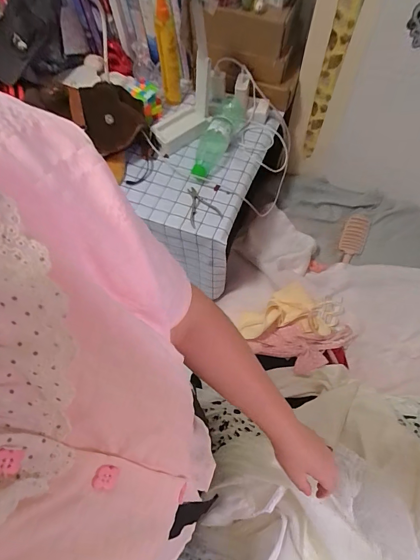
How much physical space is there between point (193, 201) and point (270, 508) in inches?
25.61

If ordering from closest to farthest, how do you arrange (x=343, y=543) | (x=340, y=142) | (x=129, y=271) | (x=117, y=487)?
1. (x=117, y=487)
2. (x=129, y=271)
3. (x=343, y=543)
4. (x=340, y=142)

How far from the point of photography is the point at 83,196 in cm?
22.6

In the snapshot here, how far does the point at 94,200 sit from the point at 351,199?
3.312 feet

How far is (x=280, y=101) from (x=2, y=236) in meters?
0.91

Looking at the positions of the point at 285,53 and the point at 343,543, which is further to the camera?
the point at 285,53

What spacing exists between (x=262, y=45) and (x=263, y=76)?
0.191ft

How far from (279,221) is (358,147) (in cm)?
32.1

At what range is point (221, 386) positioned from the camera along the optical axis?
393 millimetres

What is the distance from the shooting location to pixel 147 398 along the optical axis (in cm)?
22.7

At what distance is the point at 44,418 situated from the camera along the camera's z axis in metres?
0.18

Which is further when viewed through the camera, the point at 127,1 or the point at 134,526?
the point at 127,1

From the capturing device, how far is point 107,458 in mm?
201

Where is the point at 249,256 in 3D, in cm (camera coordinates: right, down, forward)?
(11.5, -5.0, 102.8)

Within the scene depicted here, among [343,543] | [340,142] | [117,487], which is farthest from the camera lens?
[340,142]

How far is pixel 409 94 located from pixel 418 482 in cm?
92.7

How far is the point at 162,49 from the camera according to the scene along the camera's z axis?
88.8cm

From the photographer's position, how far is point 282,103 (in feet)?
3.12

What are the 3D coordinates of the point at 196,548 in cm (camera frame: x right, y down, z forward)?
(-2.4, 46.0, 50.5)

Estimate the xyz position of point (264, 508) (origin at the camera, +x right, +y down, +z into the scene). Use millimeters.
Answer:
(88, 368, 487)

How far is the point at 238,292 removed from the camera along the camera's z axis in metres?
1.00

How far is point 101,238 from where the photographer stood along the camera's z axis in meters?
0.23

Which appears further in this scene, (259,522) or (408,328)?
(408,328)
